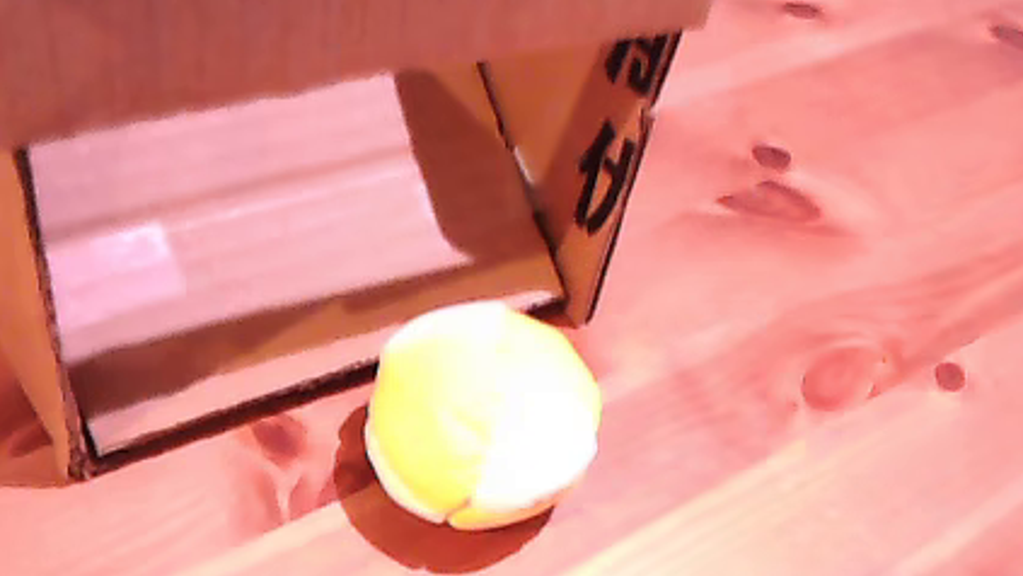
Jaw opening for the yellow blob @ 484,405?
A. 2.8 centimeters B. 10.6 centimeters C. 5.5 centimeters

C

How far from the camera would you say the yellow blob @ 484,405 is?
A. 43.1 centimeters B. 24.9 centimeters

B

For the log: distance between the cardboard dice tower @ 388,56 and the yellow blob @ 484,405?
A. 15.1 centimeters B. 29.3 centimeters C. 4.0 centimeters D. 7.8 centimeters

D

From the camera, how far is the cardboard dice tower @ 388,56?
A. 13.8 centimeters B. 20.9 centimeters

B

